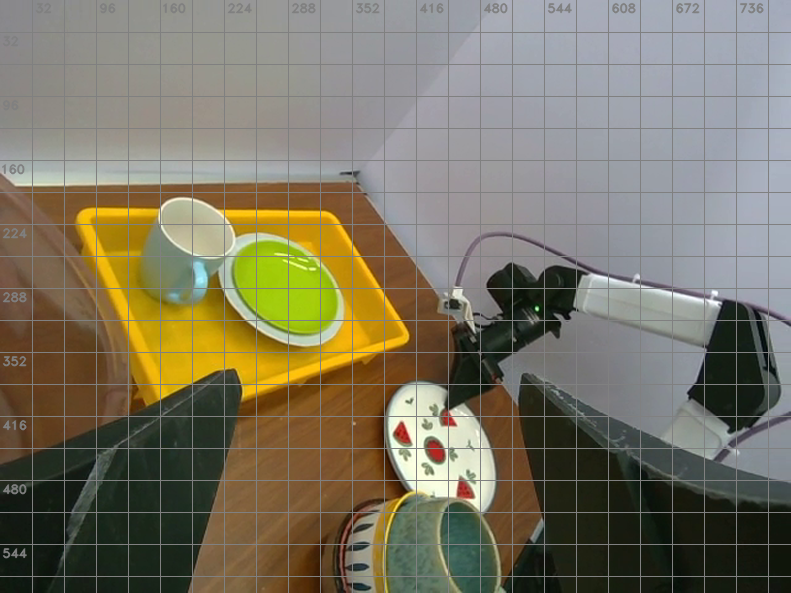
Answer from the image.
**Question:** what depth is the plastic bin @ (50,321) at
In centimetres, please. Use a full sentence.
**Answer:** Seen from the camera, the plastic bin @ (50,321) lies at a depth of 36.0 centimetres.

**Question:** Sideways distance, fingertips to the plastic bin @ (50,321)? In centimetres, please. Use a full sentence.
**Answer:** The left/right gap between the gripper fingers and the plastic bin @ (50,321) measures 25.8 centimetres left.

